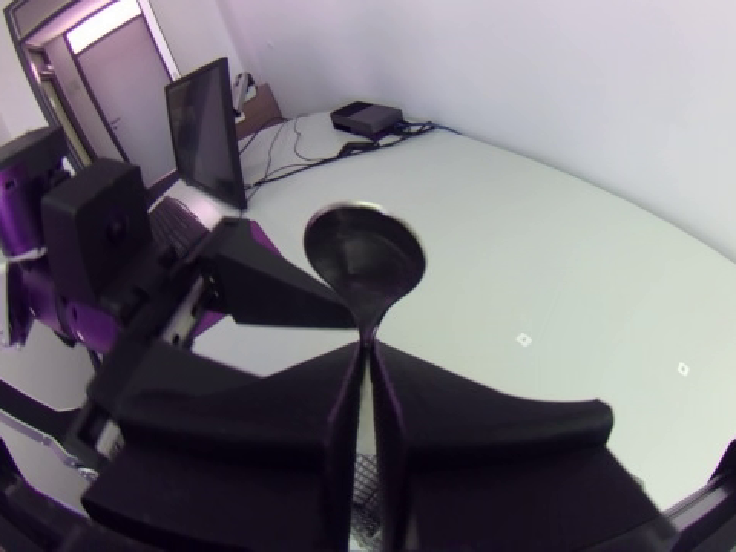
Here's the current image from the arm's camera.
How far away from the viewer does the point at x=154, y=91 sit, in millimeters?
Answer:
Looks like 3089mm.
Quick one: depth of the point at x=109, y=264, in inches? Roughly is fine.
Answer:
Looks like 5in.
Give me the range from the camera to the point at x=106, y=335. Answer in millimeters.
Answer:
About 128mm.
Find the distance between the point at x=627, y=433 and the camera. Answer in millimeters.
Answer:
The depth is 280mm.
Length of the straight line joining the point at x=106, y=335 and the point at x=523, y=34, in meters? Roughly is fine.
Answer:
I get 0.73m.
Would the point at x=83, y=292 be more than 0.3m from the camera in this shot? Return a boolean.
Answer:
False
